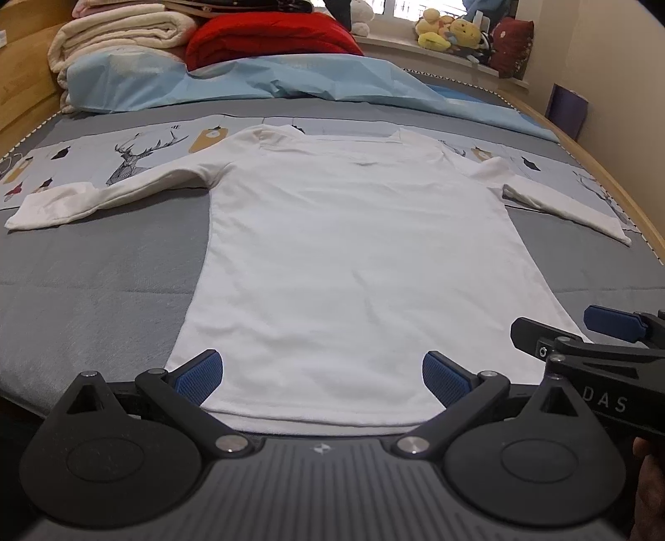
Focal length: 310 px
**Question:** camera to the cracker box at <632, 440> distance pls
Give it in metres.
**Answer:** Not in frame.

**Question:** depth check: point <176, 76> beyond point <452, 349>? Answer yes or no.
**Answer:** Yes.

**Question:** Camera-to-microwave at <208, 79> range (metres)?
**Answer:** No microwave in view.

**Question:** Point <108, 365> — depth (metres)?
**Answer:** 0.229 metres.

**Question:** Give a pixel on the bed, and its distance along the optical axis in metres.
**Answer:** <96, 291>, 0.280 metres

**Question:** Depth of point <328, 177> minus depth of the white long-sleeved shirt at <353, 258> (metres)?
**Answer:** 0.123 metres.

